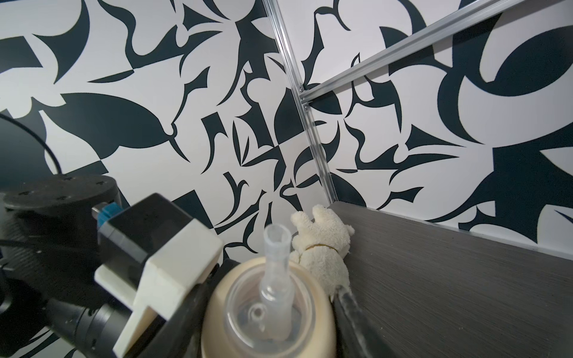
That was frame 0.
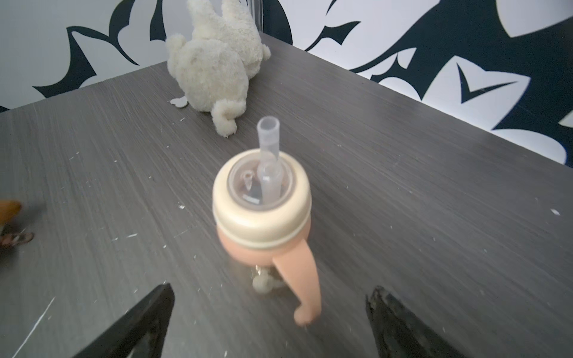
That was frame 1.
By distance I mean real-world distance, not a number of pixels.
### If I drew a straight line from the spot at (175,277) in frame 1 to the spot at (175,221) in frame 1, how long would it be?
As the crow flies, the spot at (175,277) in frame 1 to the spot at (175,221) in frame 1 is 6.2 cm.

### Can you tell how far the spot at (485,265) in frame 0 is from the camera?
The distance from the camera to the spot at (485,265) in frame 0 is 37.5 cm.

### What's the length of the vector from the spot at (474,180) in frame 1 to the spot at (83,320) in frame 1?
Going straight from the spot at (474,180) in frame 1 to the spot at (83,320) in frame 1 covers 46.4 cm.

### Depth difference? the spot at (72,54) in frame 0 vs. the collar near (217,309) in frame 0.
The extra depth of the spot at (72,54) in frame 0 over the collar near (217,309) in frame 0 is 39.0 cm.

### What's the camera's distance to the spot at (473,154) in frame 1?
From the lens, the spot at (473,154) in frame 1 is about 30.1 cm away.

